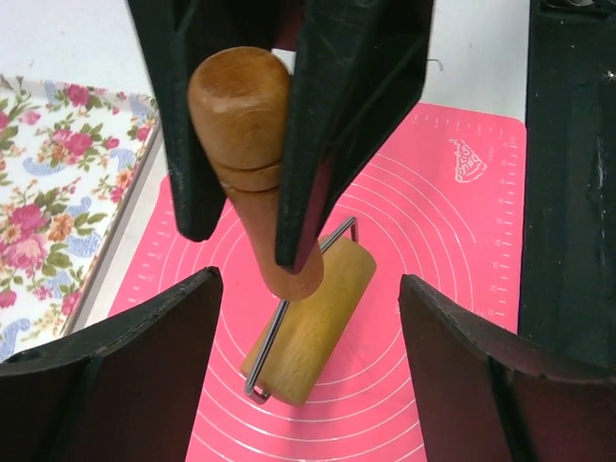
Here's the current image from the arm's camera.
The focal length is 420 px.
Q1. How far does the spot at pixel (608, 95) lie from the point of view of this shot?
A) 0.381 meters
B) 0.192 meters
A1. A

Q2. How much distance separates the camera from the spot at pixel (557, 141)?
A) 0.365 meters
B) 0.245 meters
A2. A

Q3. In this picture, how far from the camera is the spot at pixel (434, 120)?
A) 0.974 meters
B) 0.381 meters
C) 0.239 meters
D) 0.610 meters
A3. B

